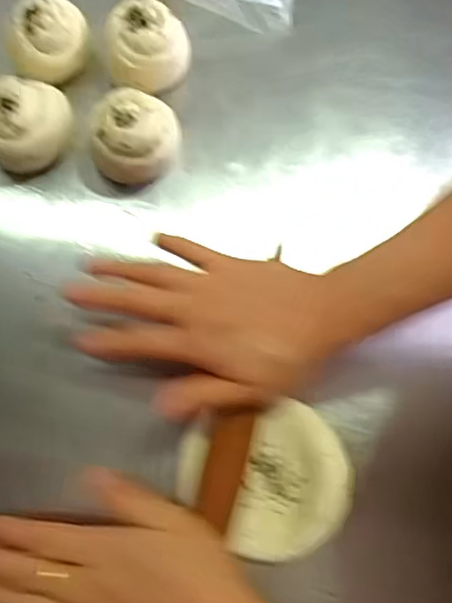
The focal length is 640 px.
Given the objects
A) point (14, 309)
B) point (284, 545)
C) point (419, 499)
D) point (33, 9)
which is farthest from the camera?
point (14, 309)

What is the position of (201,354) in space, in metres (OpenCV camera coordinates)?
(-0.015, 0.032, 0.398)

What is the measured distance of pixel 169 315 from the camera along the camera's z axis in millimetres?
408

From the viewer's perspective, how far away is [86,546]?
0.386 m

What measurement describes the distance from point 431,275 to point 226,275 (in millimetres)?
129

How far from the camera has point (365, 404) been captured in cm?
46.3

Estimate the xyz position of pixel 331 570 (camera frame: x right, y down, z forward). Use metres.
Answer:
(0.083, 0.211, 0.522)

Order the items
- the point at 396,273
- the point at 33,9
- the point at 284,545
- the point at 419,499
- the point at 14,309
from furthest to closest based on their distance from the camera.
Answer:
the point at 14,309
the point at 419,499
the point at 33,9
the point at 284,545
the point at 396,273

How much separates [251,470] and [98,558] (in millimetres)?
113

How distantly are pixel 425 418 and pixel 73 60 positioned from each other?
403 mm

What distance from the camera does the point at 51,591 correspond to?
382mm

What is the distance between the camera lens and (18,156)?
469 mm

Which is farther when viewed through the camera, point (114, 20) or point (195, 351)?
point (114, 20)

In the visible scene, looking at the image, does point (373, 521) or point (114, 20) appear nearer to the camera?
point (114, 20)

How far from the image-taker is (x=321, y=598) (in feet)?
1.724

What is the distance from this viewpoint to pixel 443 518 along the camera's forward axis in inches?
20.24

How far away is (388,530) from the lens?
20.46 inches

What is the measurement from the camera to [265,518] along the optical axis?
0.429 m

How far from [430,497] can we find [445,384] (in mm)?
91

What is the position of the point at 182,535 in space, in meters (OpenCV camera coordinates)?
(-0.025, 0.133, 0.374)

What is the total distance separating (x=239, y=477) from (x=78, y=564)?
0.379 ft

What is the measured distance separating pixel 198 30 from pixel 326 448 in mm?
346
